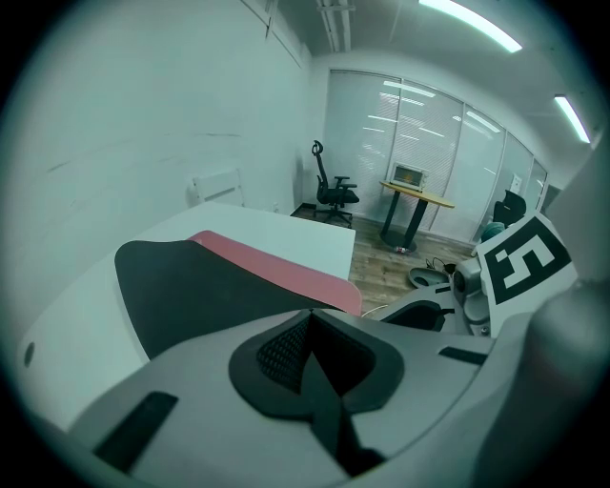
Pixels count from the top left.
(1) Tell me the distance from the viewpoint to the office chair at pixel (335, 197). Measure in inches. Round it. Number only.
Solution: 78
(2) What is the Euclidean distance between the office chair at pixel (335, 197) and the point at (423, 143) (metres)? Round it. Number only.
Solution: 1.76
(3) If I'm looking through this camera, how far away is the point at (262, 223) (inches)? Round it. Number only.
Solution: 15
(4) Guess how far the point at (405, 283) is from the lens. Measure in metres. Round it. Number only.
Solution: 1.23
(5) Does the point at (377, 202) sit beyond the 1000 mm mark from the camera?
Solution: yes
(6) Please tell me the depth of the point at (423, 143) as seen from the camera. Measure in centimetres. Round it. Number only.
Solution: 163
